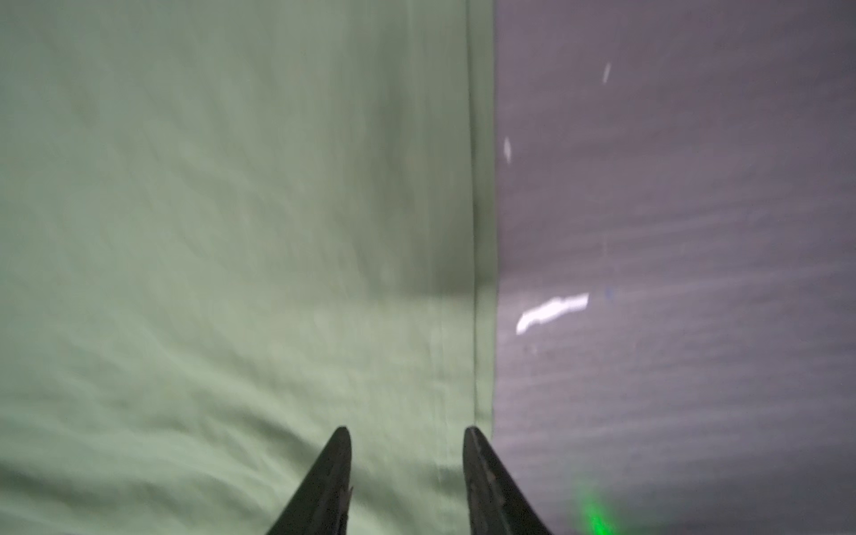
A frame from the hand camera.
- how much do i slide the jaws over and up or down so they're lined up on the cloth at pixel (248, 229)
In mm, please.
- Just 71 millimeters left and 42 millimeters up.
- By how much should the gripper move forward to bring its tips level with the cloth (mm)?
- 65 millimeters or so.
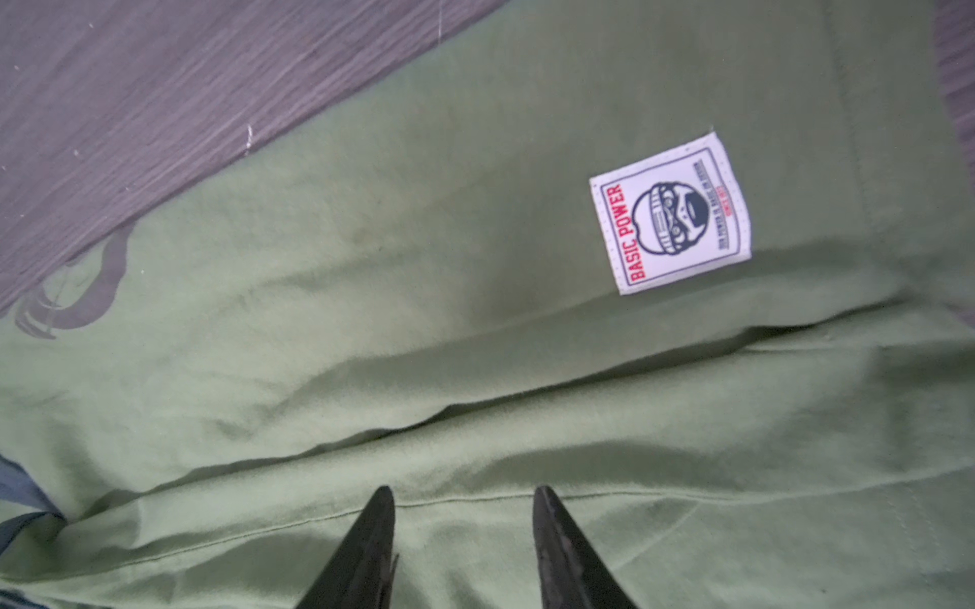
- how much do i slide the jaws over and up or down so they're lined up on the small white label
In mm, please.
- Just 71 millimeters right and 61 millimeters up.
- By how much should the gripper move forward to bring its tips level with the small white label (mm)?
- 56 millimeters or so.
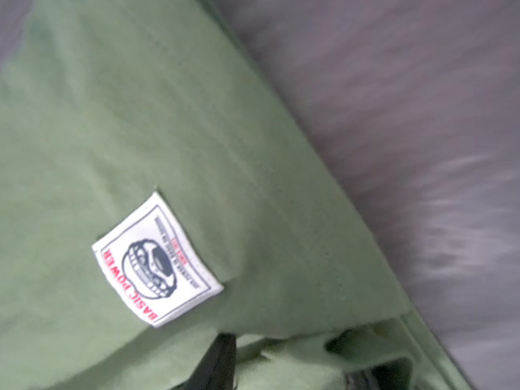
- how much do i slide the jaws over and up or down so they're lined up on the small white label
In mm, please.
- Just 49 millimeters left and 18 millimeters up.
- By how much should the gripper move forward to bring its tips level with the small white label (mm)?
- 12 millimeters or so.
